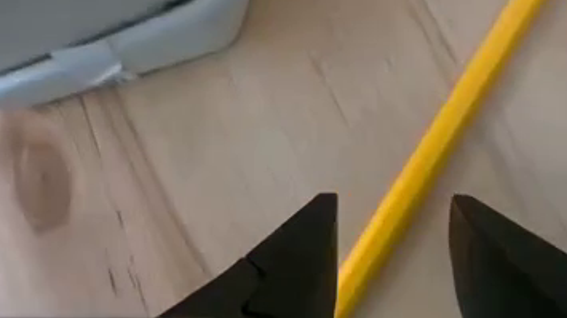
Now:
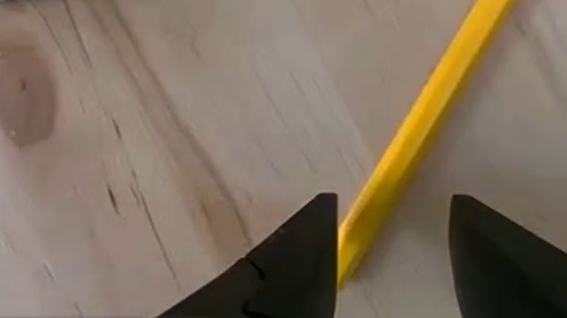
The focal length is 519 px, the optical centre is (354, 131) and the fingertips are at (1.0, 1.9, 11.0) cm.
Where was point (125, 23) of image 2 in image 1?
[132, 124]
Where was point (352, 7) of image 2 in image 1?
[327, 114]
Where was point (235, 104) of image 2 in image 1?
[222, 198]
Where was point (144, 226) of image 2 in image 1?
[138, 307]
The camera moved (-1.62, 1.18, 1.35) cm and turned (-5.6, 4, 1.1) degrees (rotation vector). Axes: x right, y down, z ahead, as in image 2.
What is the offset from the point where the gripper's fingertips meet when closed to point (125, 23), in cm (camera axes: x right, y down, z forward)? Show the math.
In image 1: (132, 124)
Lens distortion: small
With the camera's turn undone = (132, 124) rotated by (5.6, -4, -1.1) degrees = (86, 77)
Shift in y = 77 - 23 = 54 px
Pixels from centre = 77 - 131 = -54 px
Depth = (focal length × move down - pixels from centre × move ahead) / shift = (519 × 1.18 - (-54) × 1.35) / 54 = (612.42 - (-72.9)) / 54 = 685.32 / 54 = 12.7 cm
Right of the camera = (x - centre x) × depth / focal length = (125 - 354) × 12.7 / 519 = -5.6 cm
Down from the camera = (y - centre y) × depth / focal length = (23 - 131) × 12.7 / 519 = -2.6 cm
Offset = (right, down, depth) - fingertips = (-5.6, -2.6, 12.7) - (1.0, 1.9, 11.0) = (-6.6, -4.5, 1.7) cm
Is that point where the fingertips would close? no
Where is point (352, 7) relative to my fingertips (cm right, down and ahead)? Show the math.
In image 1: (327, 114)
Lens distortion: small
With the camera's turn undone = (327, 114) rotated by (5.6, -4, -1.1) degrees = (289, 63)
Shift in x = 289 - 352 = -63 px
Pixels from centre = 289 - 354 = -65 px
Depth = (focal length × move right - pixels from centre × move ahead) / shift = (519 × (-1.62) - (-65) × 1.35) / (-63) = (-840.78 - (-87.75)) / (-63) = -753.03 / (-63) = 12.0 cm
Right of the camera = (x - centre x) × depth / focal length = (352 - 354) × 12.0 / 519 = 0.0 cm
Down from the camera = (y - centre y) × depth / focal length = (7 - 131) × 12.0 / 519 = -2.9 cm
Offset = (right, down, depth) - fingertips = (0.0, -2.9, 12.0) - (1.0, 1.9, 11.0) = (-1.0, -4.8, 1.0) cm
Is that point where the fingertips would close? no
